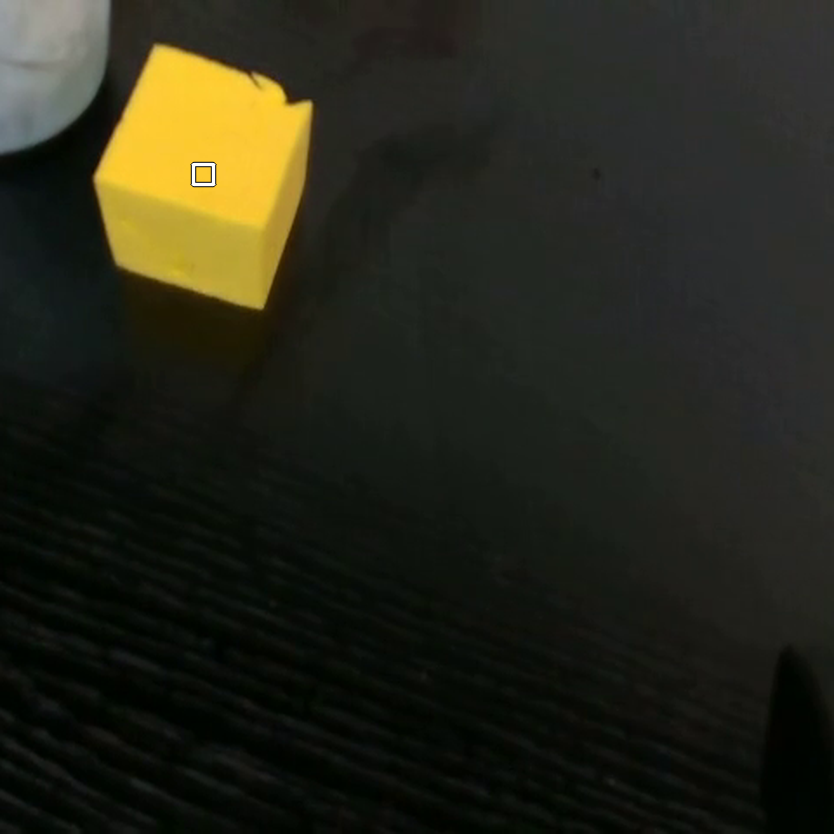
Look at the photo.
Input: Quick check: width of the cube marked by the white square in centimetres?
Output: Approximately 5 centimetres
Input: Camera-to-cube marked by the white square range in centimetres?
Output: Approximately 22 centimetres
